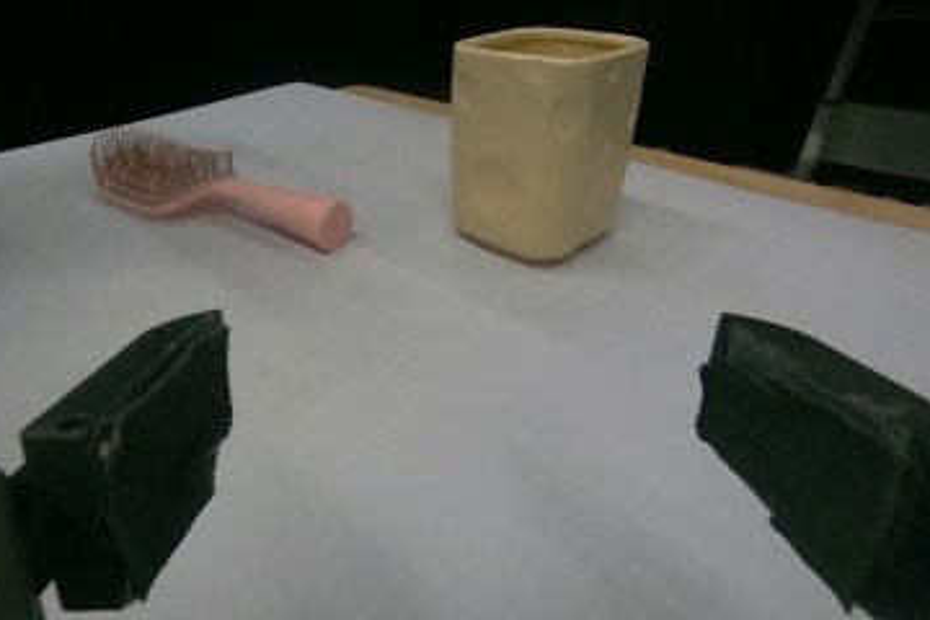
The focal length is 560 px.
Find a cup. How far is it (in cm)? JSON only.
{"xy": [541, 138], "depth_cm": 27.0}
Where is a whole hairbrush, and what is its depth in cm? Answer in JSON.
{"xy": [220, 189], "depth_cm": 36.9}
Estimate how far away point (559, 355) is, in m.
0.25
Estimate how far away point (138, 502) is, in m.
0.07
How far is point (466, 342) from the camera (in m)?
0.26
